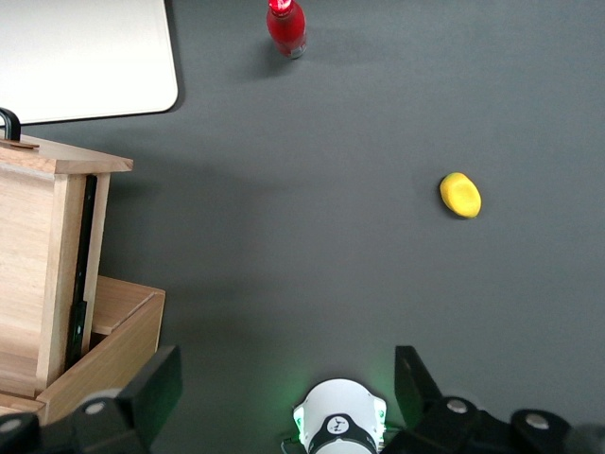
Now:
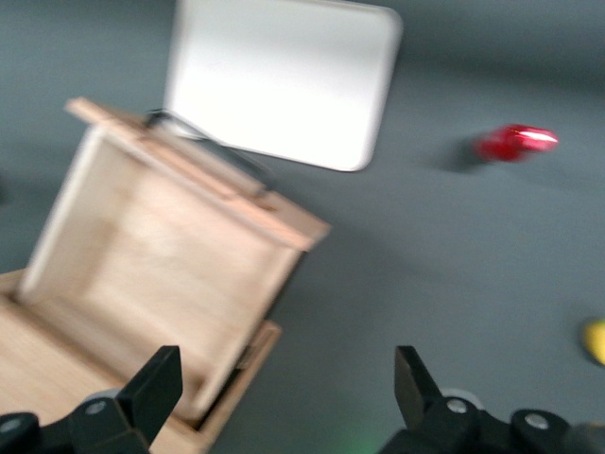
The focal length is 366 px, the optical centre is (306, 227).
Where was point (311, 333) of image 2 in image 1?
[197, 284]
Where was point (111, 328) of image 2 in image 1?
out of view
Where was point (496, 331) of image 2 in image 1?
[364, 219]
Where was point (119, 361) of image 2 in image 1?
out of view
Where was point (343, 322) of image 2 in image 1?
[222, 262]
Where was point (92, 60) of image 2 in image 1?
out of view
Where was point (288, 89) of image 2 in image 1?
[75, 44]
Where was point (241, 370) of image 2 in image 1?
[105, 335]
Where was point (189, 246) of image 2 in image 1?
out of view
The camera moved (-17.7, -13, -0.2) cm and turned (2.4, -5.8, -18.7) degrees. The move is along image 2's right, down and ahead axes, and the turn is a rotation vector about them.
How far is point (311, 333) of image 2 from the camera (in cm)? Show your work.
Same point in image 1: (197, 284)
Lens distortion: small
Corrected for the turn = (197, 284) rotated by (-2.4, 5.8, 18.7) degrees = (221, 266)
Parallax in x = 221 - 311 = -90 px
Pixels from centre = 221 - 306 = -85 px
Depth = (focal length * move right - pixels from centre * move ahead) / parallax = (366 * (-17.7) - (-85) * (-0.2)) / (-90) = (-6478.2 - 17) / (-90) = -6495.2 / (-90) = 72.2 cm
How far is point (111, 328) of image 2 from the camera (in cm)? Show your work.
Same point in image 1: out of view, so can't triangulate
Depth by eye: about 51.8 cm
